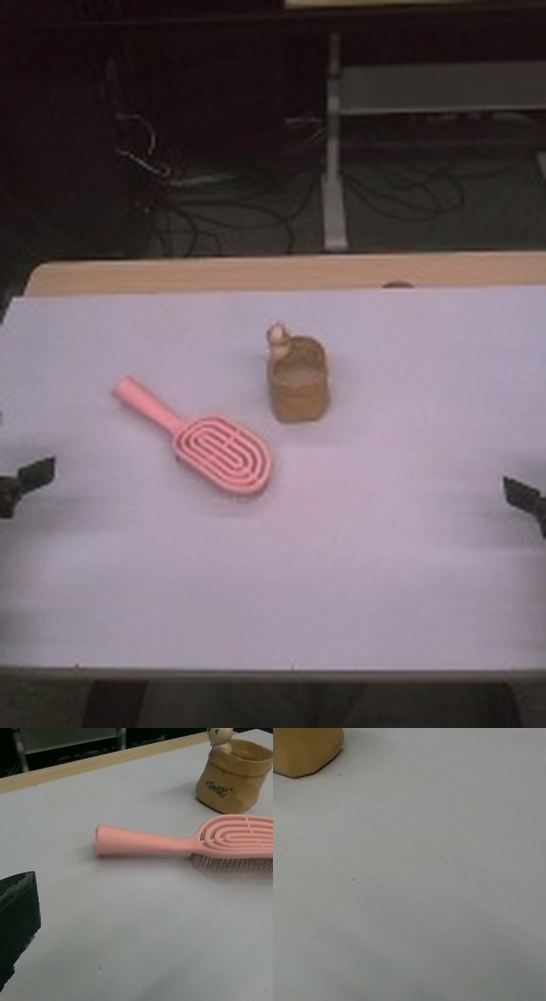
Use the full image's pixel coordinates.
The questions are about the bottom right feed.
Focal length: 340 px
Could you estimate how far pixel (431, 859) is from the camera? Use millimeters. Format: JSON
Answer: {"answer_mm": 223}
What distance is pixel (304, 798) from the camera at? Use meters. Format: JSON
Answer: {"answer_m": 0.276}
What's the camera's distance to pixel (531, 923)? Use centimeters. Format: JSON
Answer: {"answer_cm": 18.7}
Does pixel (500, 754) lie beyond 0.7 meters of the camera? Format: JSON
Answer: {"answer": false}
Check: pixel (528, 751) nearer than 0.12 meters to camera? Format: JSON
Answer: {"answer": false}
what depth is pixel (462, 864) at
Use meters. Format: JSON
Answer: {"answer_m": 0.219}
